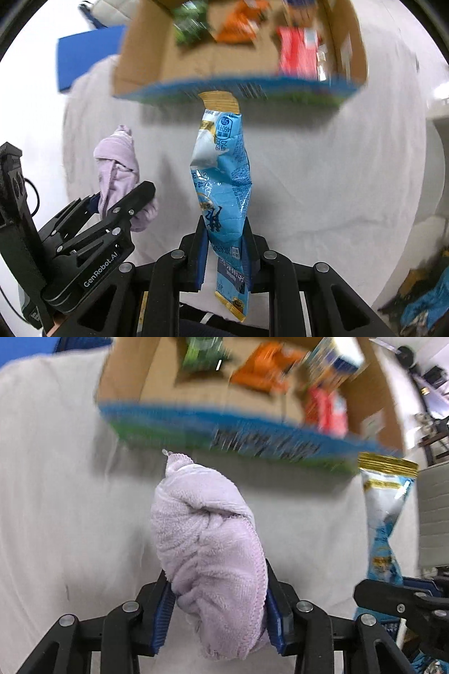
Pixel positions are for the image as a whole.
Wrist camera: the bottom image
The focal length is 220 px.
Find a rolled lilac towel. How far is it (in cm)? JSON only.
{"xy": [209, 550], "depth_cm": 8.4}
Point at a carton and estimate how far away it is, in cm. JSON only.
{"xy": [336, 356], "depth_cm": 20.6}
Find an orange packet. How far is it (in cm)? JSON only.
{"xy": [264, 366], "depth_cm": 25.4}
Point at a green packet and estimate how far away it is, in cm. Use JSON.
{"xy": [203, 344], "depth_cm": 23.9}
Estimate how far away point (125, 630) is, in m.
0.061
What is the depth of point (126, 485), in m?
0.259
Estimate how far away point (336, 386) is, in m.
0.266
